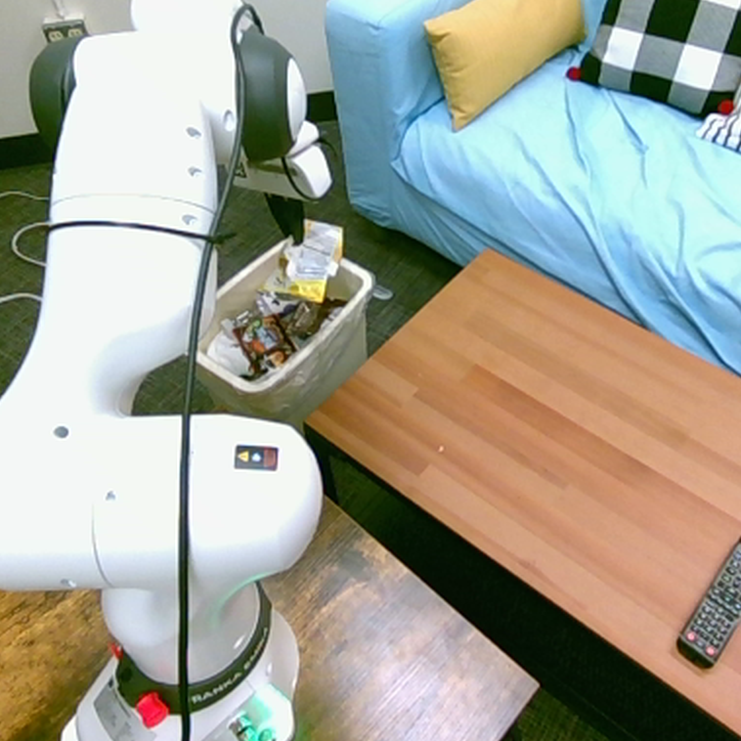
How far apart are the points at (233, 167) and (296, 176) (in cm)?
14.5
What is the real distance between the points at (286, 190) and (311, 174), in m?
0.070
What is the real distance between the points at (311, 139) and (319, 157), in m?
0.028
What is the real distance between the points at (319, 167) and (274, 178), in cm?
8.6
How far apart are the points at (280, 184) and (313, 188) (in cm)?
7.3
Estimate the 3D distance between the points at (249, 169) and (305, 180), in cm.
13.1
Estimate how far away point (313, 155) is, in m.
1.102
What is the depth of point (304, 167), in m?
1.089
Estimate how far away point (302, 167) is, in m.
1.088
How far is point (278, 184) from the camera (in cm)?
115.5
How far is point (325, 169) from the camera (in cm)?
111.8
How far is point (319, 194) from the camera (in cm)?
111.7
